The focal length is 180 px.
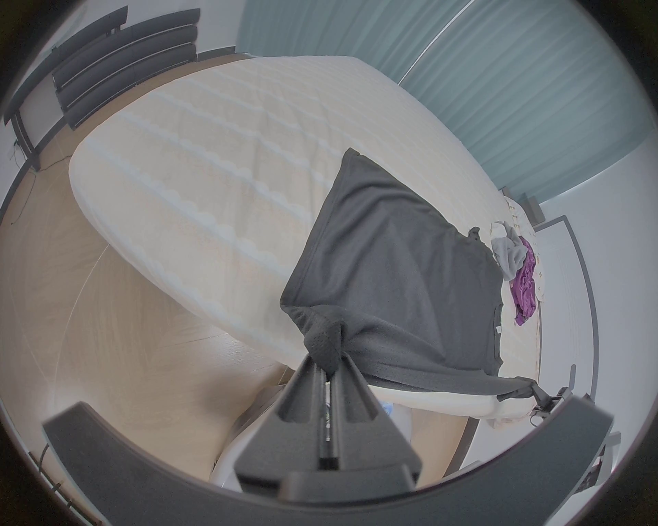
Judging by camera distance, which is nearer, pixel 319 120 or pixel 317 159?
pixel 317 159

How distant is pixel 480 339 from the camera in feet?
1.031

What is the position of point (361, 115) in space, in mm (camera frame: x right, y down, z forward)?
(90, -394, 385)

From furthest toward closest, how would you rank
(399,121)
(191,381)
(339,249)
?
1. (399,121)
2. (191,381)
3. (339,249)

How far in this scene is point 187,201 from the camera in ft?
0.547

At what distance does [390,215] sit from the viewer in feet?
0.943

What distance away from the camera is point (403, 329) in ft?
0.718

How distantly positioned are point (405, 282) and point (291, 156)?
25.8cm

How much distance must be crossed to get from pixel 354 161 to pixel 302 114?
155 millimetres

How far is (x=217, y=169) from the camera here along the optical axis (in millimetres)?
191

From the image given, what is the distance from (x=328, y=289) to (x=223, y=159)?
22.2cm

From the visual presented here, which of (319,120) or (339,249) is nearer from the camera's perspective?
(339,249)

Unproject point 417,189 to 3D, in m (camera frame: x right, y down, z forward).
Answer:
(0.203, -0.168, 0.363)

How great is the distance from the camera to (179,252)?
0.153 metres

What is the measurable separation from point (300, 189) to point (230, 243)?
4.70 inches

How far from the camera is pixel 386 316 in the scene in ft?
0.729

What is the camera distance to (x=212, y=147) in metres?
0.195

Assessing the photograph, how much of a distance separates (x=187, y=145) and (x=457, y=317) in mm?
537

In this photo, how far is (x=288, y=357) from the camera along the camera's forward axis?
187 mm

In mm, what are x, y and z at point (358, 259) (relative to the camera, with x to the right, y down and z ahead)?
(40, -5, 232)

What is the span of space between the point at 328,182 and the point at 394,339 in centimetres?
24.3

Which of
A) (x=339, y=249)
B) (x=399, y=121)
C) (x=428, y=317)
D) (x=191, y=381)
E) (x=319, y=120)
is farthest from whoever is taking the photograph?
(x=399, y=121)

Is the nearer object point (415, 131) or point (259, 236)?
point (259, 236)
